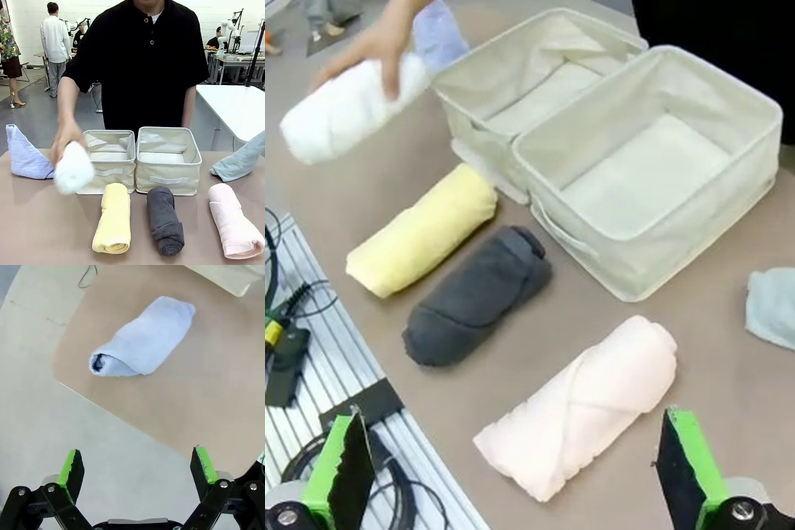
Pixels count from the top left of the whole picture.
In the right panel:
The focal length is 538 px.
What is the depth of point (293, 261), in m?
1.040
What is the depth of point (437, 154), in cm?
88.0
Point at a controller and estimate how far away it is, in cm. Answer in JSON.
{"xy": [286, 367], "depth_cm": 89.3}
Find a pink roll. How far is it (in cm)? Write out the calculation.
Position in the image: (579, 405)
Endpoints: (503, 475), (668, 332)
Apparent span = sqrt((668 - 503)**2 + (475 - 332)**2) = 218 px
Actual span ~ 22.1 cm
Depth = focal length * actual span / apparent span = 538 * 22.1 / 218 = 54.5 cm
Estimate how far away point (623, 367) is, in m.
0.525
